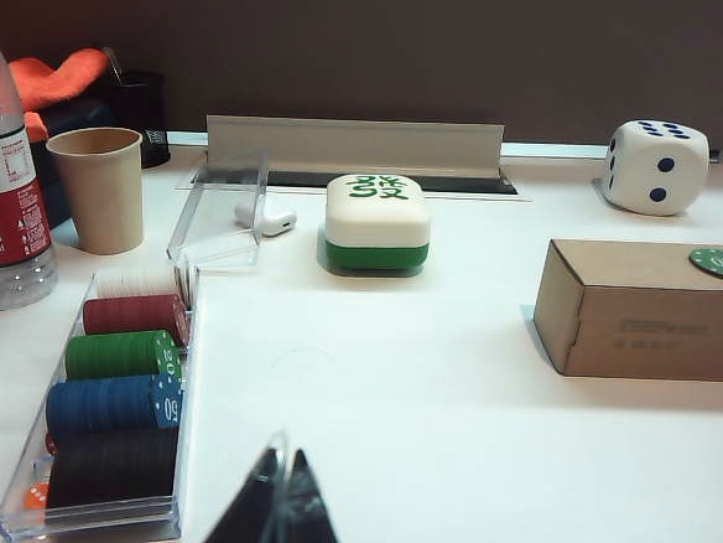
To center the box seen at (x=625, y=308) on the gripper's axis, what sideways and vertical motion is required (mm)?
181 mm right, 119 mm down
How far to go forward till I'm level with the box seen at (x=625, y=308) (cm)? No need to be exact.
22 cm
